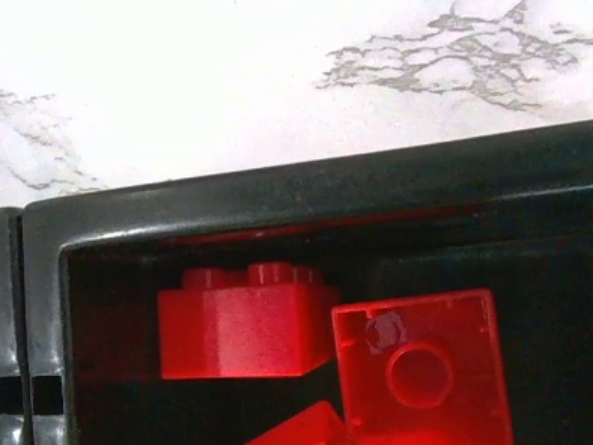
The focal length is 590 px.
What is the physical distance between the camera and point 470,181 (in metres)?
0.086

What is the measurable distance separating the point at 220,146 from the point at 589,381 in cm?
11.9

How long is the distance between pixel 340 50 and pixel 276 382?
9.7 cm

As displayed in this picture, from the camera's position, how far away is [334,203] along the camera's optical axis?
0.298 feet

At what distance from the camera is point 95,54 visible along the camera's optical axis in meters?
0.198

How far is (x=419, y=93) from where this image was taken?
0.550ft

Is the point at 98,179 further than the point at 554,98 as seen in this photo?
Yes

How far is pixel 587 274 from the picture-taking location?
14.7 centimetres

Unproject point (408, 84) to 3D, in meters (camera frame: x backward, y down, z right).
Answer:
(-0.169, -0.038, 0.031)

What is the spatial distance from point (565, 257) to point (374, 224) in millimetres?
76

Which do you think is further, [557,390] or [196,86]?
[196,86]

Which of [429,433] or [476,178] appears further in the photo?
[429,433]

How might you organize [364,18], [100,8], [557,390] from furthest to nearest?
[100,8]
[364,18]
[557,390]

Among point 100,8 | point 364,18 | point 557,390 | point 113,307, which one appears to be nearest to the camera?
point 113,307

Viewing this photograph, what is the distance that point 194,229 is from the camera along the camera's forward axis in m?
0.098

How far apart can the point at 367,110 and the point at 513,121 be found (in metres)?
0.039

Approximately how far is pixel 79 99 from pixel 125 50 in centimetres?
2.3

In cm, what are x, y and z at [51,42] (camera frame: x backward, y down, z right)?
(-20.3, -6.1, -8.3)

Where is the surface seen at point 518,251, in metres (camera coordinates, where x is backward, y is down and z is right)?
(-0.153, 0.008, 0.057)

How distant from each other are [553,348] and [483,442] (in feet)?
0.157

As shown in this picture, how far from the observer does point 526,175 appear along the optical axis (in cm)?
8.4

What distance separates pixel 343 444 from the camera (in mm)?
85

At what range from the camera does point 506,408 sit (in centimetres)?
11.2
